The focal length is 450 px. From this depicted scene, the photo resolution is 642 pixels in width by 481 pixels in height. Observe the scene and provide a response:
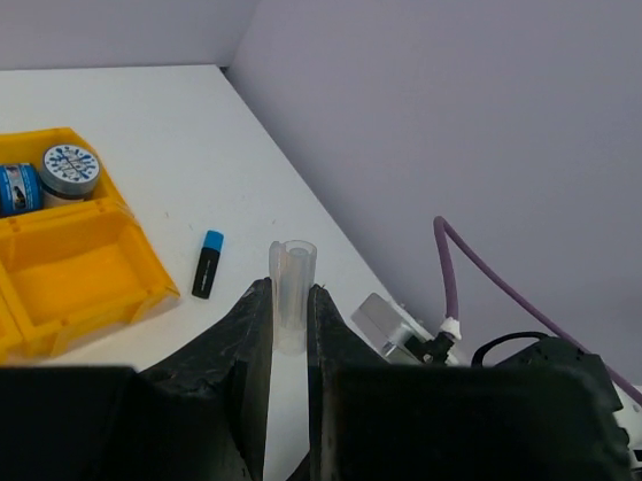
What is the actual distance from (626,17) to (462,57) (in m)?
0.19

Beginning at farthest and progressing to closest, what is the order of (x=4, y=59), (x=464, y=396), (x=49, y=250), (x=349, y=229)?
(x=349, y=229) > (x=4, y=59) > (x=49, y=250) > (x=464, y=396)

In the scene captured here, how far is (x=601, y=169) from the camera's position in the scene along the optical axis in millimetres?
584

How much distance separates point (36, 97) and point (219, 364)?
0.71 m

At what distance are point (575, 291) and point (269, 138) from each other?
1.896 feet

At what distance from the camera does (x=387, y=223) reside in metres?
0.81

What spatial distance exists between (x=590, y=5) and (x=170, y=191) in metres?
0.59

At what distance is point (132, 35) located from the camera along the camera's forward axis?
0.72 metres

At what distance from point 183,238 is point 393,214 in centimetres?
36.4

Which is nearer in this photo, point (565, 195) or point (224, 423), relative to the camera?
point (224, 423)

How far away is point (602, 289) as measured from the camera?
0.63m

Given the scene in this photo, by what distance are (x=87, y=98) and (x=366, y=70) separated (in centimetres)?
44.3

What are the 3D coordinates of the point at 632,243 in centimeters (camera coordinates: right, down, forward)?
(40.2, 0.4, 58.7)

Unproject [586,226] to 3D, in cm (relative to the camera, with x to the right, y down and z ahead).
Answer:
(35.8, -1.9, 61.4)

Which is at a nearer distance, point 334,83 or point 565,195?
point 565,195

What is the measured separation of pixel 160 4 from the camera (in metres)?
0.70

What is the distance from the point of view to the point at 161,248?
605 millimetres

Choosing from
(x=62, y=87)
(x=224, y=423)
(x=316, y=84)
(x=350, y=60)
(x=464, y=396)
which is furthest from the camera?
(x=316, y=84)

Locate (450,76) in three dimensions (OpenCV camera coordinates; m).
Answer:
(0.190, -0.241, 0.665)

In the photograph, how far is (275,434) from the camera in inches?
21.46

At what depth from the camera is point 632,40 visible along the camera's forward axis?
0.53 m

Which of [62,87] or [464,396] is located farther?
[62,87]

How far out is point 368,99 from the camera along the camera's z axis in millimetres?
760
